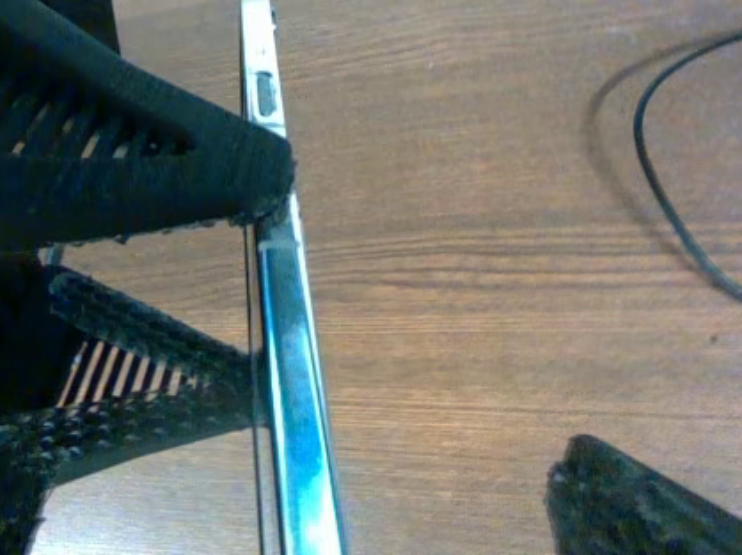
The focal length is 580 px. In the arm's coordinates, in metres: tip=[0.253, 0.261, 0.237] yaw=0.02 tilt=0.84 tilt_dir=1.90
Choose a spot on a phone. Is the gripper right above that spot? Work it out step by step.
Phone: pixel (283, 304)
Where the gripper would land: (450, 466)
Gap right in the image ≈ 0.003 m
Gap up in the image ≈ 0.021 m
Image right, in the arm's axes = (cos(yaw), sin(yaw)) = (cos(0.02), sin(0.02)) = (1.000, 0.020)
Image up, in the arm's axes = (-sin(yaw), cos(yaw)) = (-0.020, 1.000)
Move = gap right · image right + gap up · image up = 0.003 · (1.000, 0.020) + 0.021 · (-0.020, 1.000) = (0.003, 0.021) m
New position = tip + move = (0.253, 0.261) + (0.003, 0.021) = (0.256, 0.282) m
Distance to move = √(0.003² + 0.021²) = 0.021 m
Lined up (within 0.02 m)? 0.021 ≥ 0.02, so no
